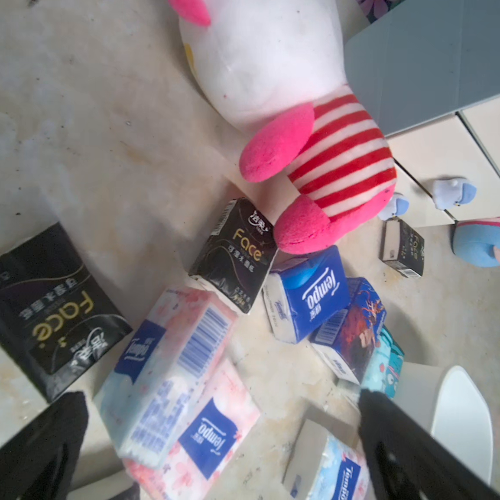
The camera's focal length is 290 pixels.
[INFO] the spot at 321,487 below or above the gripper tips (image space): below
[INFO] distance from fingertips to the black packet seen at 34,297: 9.6 cm
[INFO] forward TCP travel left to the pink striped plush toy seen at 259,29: 11.5 cm
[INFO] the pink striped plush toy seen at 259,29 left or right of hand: right
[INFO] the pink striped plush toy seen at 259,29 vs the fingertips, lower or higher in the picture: higher
